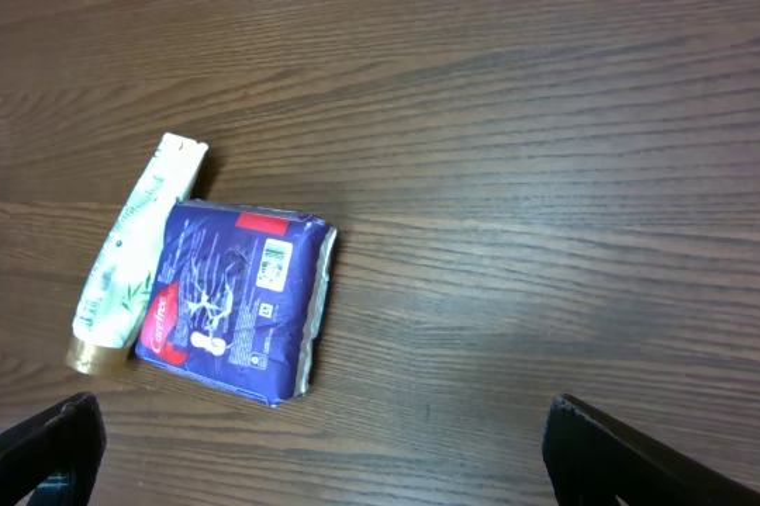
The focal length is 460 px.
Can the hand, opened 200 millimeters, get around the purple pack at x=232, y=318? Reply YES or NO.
YES

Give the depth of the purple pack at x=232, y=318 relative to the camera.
30.7 centimeters

